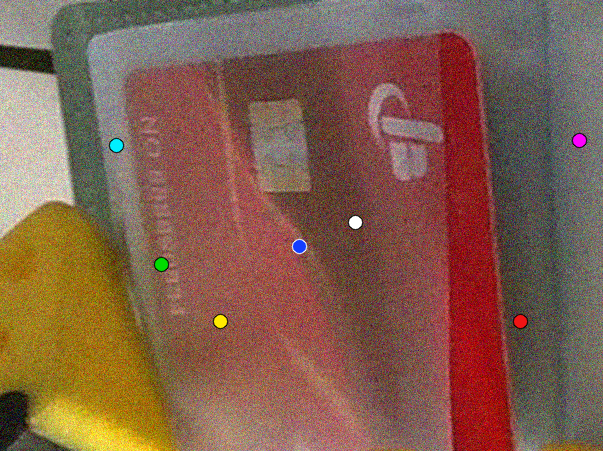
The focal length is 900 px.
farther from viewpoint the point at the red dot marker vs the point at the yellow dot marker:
the point at the yellow dot marker
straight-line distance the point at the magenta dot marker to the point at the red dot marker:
2.2 centimetres
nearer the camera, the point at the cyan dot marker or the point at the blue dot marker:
the point at the blue dot marker
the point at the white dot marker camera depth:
10.2 centimetres
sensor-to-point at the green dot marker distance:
12.6 centimetres
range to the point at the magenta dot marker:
8.8 centimetres
